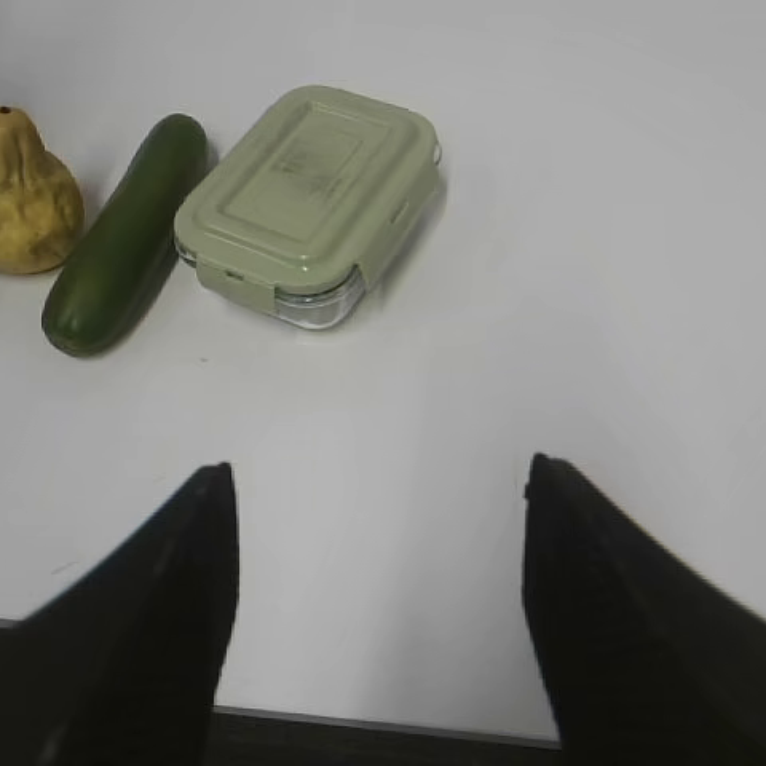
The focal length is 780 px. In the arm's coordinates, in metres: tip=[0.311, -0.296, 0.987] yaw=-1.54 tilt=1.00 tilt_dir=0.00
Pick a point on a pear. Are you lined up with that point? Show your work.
Pear: at (15, 198)
Going straight down, the gripper lands at: (348, 732)
Gap right in the picture: about -0.175 m
Gap up in the picture: about 0.253 m
Picture right, in the arm's axes = (cos(yaw), sin(yaw)) = (cos(-1.54), sin(-1.54)) = (0.031, -1.000)
Picture up, in the arm's axes = (-sin(yaw), cos(yaw)) = (1.000, 0.031)
Move = gap right * picture right + gap up * picture up = -0.175 * (0.031, -1.000) + 0.253 * (1.000, 0.031) = (0.248, 0.183) m
Goal = tip + move = (0.311, -0.296) + (0.248, 0.183) = (0.559, -0.113) m
Length of the move = sqrt(0.248^2 + 0.183^2) = 0.308 m
Lined up (within 0.02 m)? 0.308 >= 0.02, so no
